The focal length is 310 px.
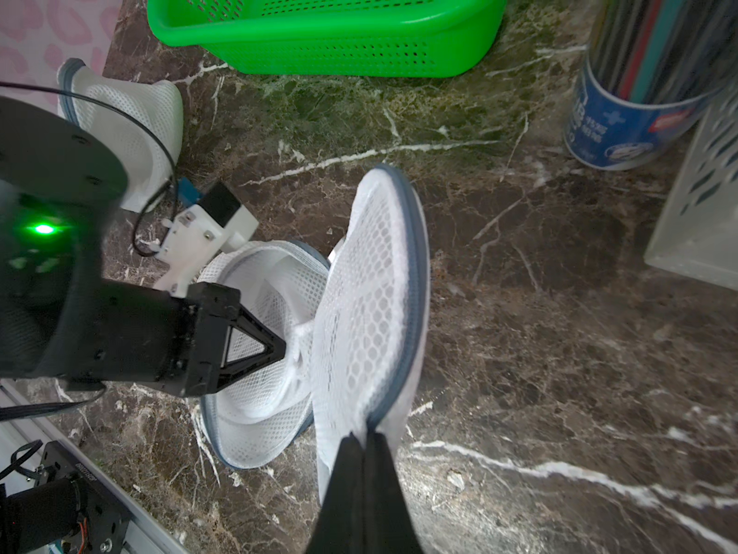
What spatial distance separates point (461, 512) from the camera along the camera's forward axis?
0.23 metres

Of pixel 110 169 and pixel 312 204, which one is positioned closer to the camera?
pixel 110 169

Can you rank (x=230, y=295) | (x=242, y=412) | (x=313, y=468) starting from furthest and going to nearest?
(x=313, y=468) → (x=242, y=412) → (x=230, y=295)

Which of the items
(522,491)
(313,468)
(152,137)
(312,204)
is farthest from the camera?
(152,137)

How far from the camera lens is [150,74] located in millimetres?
472

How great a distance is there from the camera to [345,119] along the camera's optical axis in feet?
1.04

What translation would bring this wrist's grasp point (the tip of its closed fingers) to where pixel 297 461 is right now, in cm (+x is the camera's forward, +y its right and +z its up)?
(18.9, -6.3, -10.9)

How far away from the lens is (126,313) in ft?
0.54

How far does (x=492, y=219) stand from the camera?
0.25 metres

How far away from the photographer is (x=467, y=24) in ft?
0.70

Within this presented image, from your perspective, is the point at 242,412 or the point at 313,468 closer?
the point at 242,412

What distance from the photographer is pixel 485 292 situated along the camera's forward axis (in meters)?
0.24

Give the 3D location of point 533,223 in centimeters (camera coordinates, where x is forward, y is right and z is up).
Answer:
(23.9, 12.3, 3.7)

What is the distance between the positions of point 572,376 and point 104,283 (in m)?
0.29

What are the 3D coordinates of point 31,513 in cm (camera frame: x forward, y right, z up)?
(33.2, -38.3, -24.9)

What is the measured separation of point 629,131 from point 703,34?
6.1 centimetres

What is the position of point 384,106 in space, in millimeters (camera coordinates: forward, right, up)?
(302, 14, 154)

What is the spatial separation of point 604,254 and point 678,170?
65 mm

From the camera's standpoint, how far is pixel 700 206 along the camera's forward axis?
16.6 centimetres

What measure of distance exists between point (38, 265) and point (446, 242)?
0.813 ft

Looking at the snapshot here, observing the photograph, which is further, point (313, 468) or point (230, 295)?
point (313, 468)

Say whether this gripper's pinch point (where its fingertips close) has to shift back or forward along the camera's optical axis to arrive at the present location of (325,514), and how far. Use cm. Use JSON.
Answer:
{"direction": "back", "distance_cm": 2.8}

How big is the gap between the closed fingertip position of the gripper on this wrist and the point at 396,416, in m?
0.02

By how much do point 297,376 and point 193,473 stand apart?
20.4 cm

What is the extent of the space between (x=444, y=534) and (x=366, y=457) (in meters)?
0.21

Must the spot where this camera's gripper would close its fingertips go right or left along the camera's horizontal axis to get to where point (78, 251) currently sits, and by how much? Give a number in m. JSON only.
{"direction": "left", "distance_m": 0.126}

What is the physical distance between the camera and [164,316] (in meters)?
0.18
